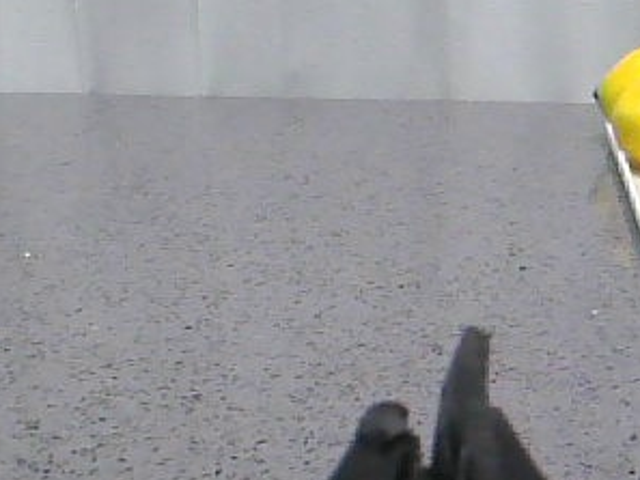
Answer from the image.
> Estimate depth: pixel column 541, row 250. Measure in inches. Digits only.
18.6
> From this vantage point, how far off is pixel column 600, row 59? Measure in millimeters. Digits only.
757
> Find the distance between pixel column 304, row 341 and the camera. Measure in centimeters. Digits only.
39.4
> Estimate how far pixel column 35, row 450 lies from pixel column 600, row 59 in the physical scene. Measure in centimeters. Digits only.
55.1
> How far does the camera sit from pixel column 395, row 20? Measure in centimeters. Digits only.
76.5
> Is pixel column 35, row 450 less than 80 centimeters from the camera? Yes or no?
yes
